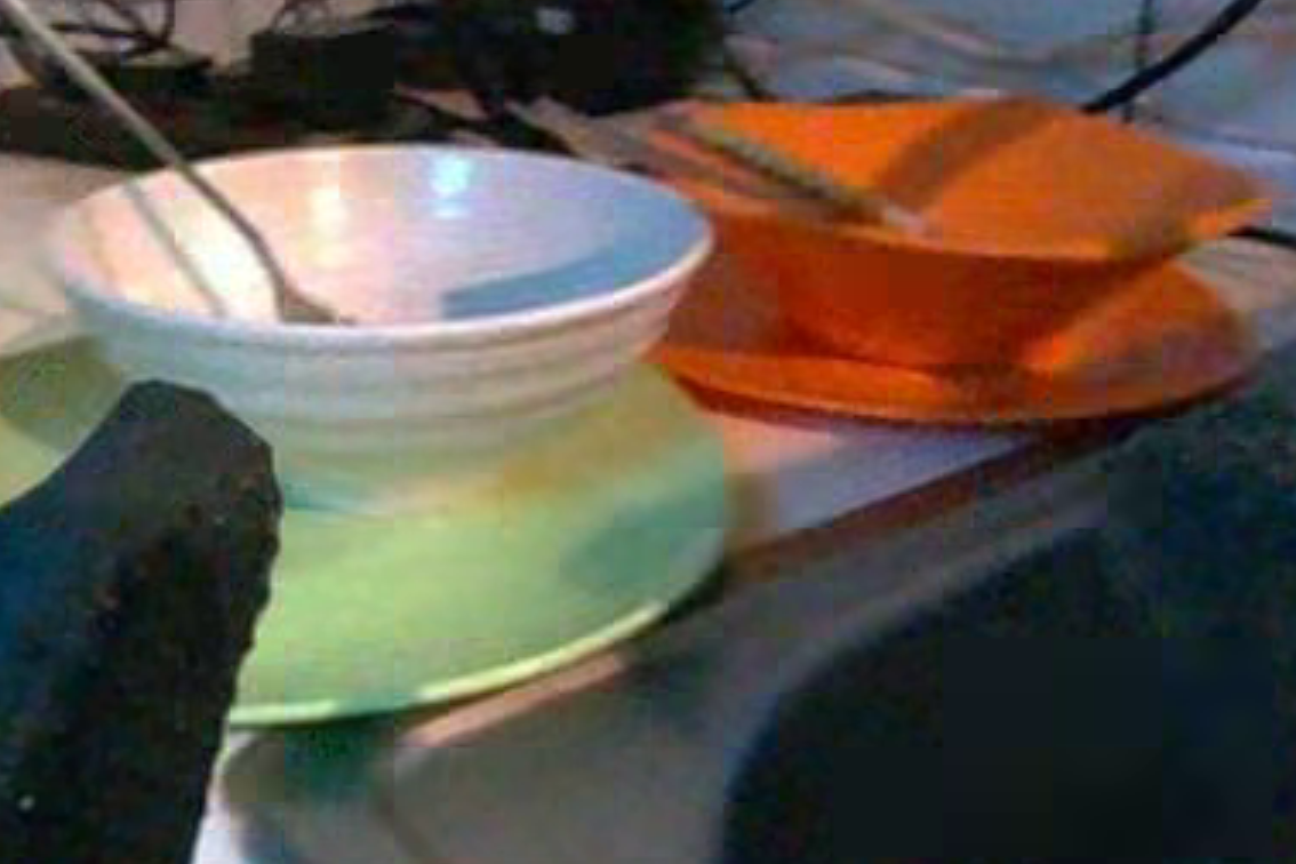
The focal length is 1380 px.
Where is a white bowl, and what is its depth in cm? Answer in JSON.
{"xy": [502, 279], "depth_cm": 40.1}
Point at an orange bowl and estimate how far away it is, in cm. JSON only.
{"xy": [1050, 207], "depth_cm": 49.2}
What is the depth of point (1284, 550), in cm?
8.3
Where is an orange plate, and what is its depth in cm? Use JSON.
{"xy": [1157, 344], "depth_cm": 42.5}
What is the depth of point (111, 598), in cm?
7.4
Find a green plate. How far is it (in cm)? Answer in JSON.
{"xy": [481, 594], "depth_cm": 30.6}
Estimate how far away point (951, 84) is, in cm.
66.6
